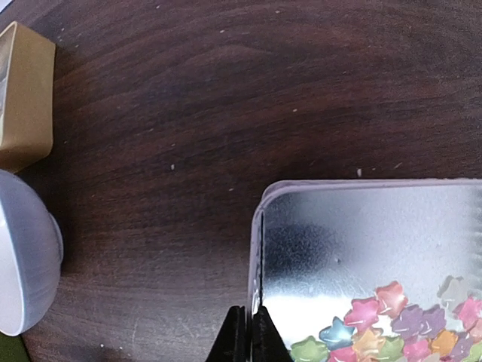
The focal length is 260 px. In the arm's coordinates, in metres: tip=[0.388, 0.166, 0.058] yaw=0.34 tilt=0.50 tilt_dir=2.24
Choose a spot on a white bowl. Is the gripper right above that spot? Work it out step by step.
White bowl: pixel (31, 239)
Where the gripper would land: (260, 286)
Offset right in the picture ~ -0.125 m
Offset up in the picture ~ 0.023 m
Picture right, in the arm's axes = (cos(yaw), sin(yaw)) = (cos(0.34), sin(0.34)) = (0.943, 0.333)
Picture up, in the arm's axes = (-sin(yaw), cos(yaw)) = (-0.333, 0.943)
Move = offset right * picture right + offset up * picture up = -0.125 * (0.943, 0.333) + 0.023 * (-0.333, 0.943) = (-0.126, -0.020) m
Target = tip + move = (0.388, 0.166) + (-0.126, -0.020) = (0.262, 0.146) m
Length of the move = sqrt((-0.126)**2 + (-0.020)**2) = 0.128 m
Lined up (within 0.02 m)? 0.128 >= 0.02, so no
